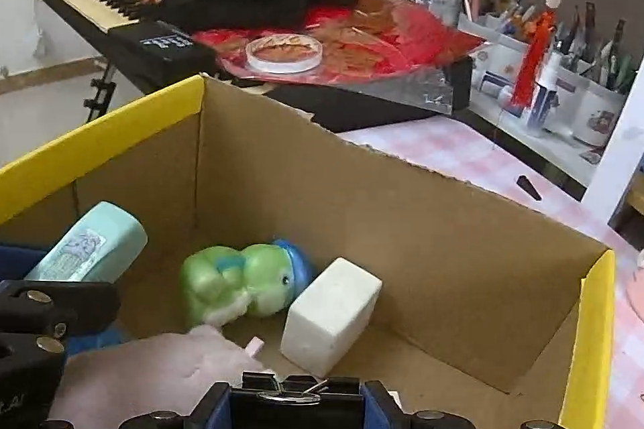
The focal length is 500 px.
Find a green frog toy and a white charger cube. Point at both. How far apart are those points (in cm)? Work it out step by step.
Green frog toy: pixel (227, 284), depth ≈ 25.2 cm
White charger cube: pixel (328, 317), depth ≈ 24.6 cm
Difference in the image plane ≈ 5.3 cm
Depth difference = 25.2 - 24.6 = 0.6 cm
Straight-line distance = √(difference in the image plane² + depth difference²) = √(5.3² + 0.6²) = 5.3 cm
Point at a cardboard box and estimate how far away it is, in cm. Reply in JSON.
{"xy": [492, 326], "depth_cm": 24.9}
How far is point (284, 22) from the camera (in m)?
0.565
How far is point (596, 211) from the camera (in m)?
0.451
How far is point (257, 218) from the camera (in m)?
0.295
